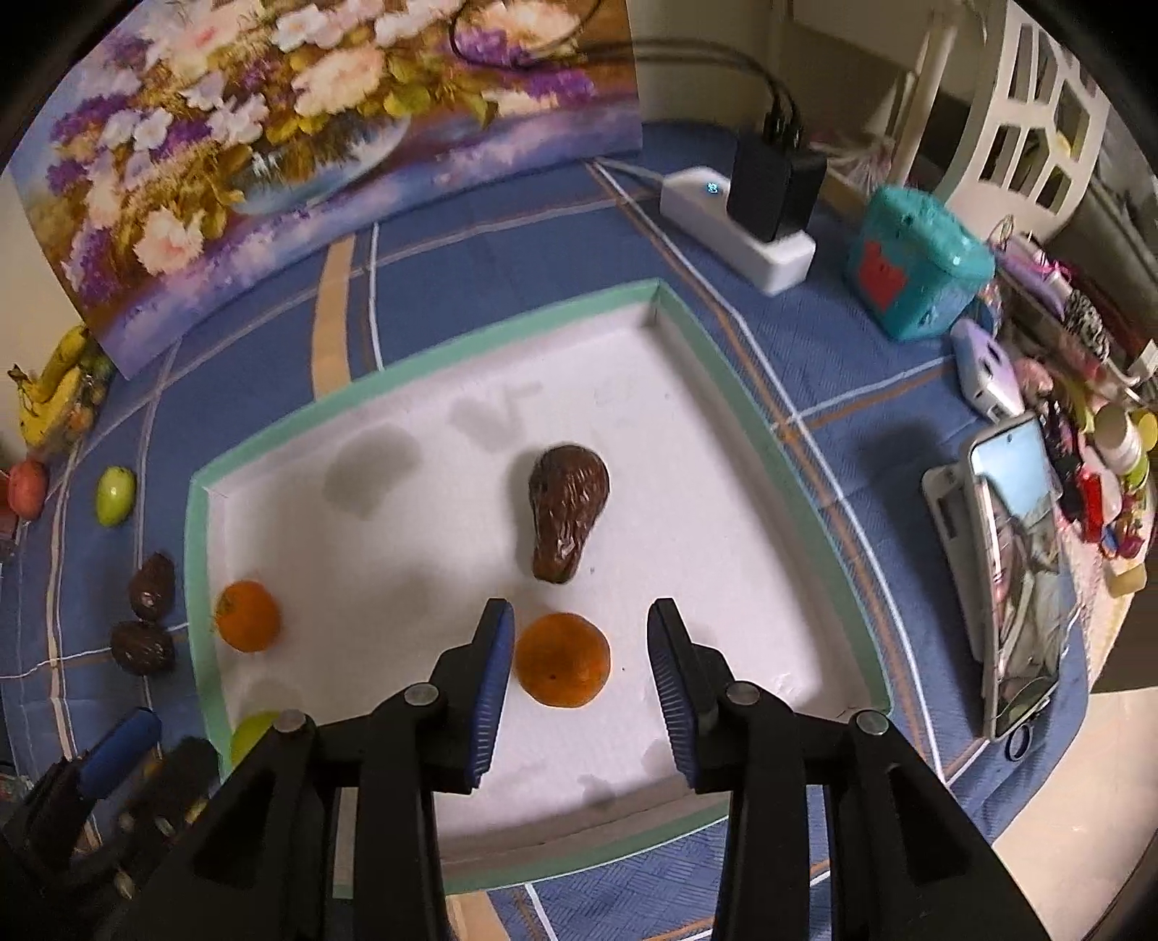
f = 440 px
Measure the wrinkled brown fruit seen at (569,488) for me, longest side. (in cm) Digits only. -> 5.3
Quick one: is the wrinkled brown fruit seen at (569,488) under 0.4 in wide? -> no
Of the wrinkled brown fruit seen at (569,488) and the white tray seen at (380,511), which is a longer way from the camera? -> white tray
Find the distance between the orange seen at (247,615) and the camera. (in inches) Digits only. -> 6.3
